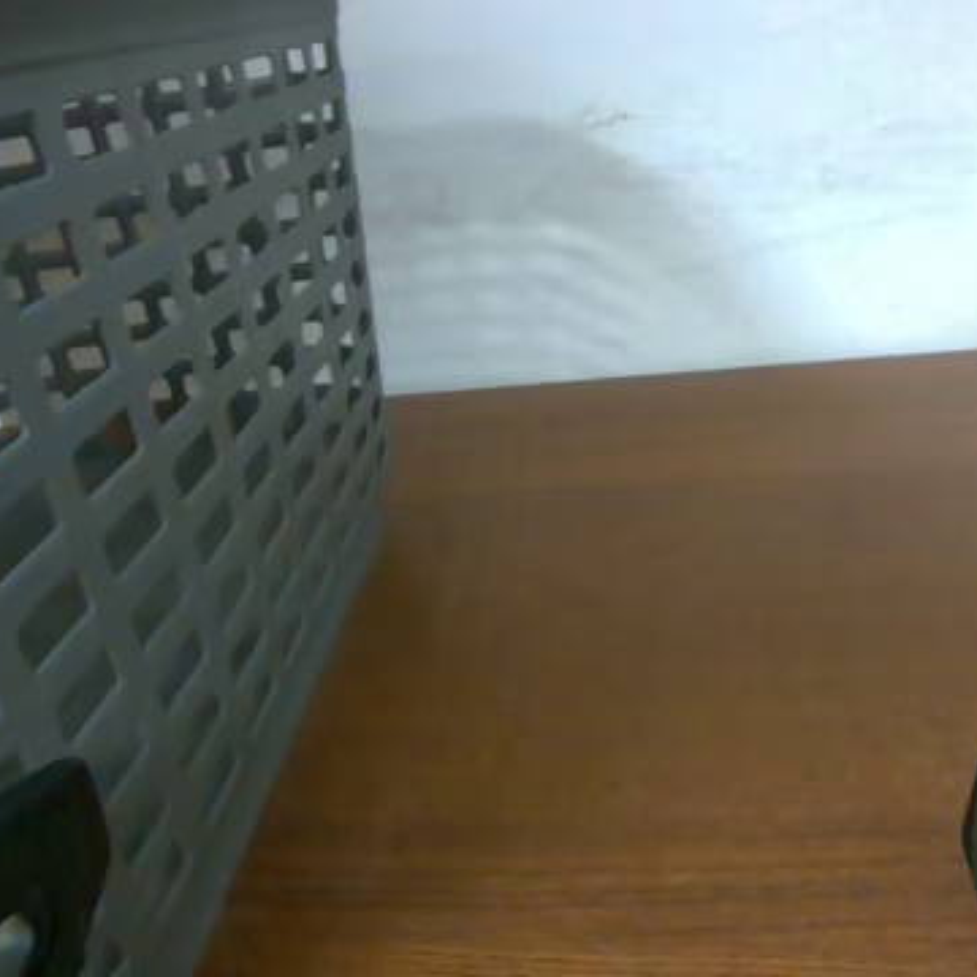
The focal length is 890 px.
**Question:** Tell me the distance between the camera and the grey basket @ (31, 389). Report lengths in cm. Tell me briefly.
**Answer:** The camera is 18.0 centimeters from the grey basket @ (31, 389).

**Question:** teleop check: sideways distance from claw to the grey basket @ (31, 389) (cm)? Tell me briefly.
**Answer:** 10.5 centimeters left.

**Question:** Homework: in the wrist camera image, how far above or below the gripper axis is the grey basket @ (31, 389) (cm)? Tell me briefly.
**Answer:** 1.2 centimeters up in the wrist view.

